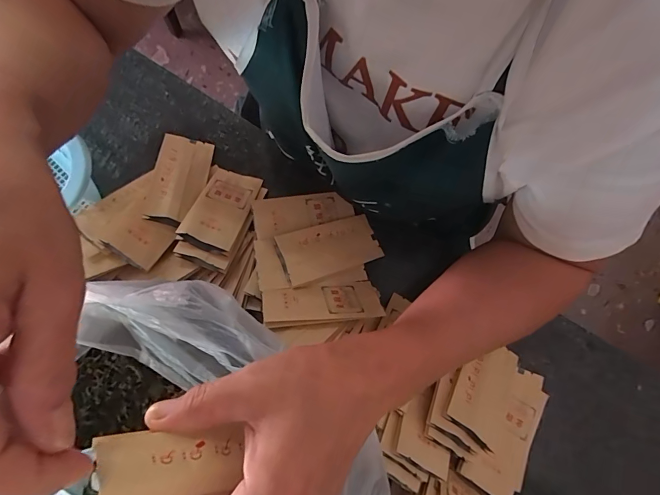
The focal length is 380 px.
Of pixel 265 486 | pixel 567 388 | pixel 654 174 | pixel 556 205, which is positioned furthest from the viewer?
pixel 567 388

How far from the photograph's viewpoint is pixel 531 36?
0.177 m

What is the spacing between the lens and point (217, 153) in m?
0.426

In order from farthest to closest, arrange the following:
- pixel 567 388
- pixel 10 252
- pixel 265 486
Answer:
pixel 567 388 → pixel 265 486 → pixel 10 252

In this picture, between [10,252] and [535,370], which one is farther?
[535,370]

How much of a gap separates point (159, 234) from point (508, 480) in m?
0.400

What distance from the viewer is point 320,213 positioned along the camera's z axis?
0.403 metres

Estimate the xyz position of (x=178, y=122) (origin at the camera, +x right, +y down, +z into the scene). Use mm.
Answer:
(-176, -144, 436)

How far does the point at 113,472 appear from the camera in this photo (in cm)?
15.8

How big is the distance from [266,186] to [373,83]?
207 mm

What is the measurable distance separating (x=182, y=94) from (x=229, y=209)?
16.9cm

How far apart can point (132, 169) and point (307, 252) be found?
0.223 m

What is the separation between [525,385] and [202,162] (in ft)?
1.353

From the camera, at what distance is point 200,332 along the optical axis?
217mm

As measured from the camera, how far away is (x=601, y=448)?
1.224 ft

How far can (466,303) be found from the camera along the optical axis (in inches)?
10.20

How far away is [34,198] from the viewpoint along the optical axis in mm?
142

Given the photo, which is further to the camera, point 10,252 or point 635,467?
point 635,467

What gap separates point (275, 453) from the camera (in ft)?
0.547

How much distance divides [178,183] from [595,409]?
1.577 feet

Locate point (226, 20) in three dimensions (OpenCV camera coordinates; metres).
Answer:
(-0.074, -0.162, 0.269)

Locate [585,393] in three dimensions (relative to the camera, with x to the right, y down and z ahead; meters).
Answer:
(0.261, 0.149, 0.384)

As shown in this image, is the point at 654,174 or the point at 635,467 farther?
the point at 635,467
